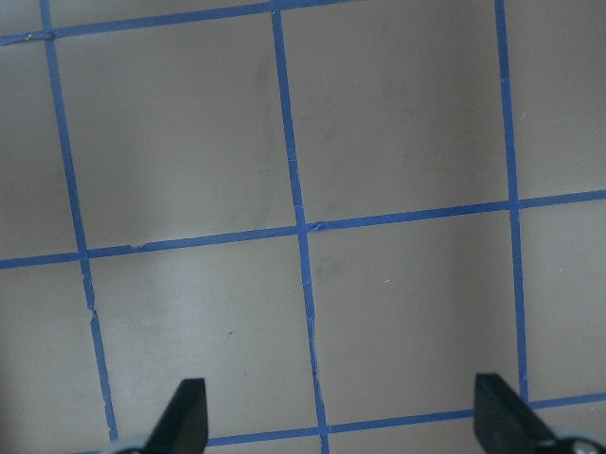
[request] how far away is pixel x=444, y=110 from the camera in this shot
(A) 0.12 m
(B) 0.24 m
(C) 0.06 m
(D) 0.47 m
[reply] (D)
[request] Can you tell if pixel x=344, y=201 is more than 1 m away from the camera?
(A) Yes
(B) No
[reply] (B)
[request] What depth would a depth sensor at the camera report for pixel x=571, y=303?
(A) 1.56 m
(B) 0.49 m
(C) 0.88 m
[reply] (B)
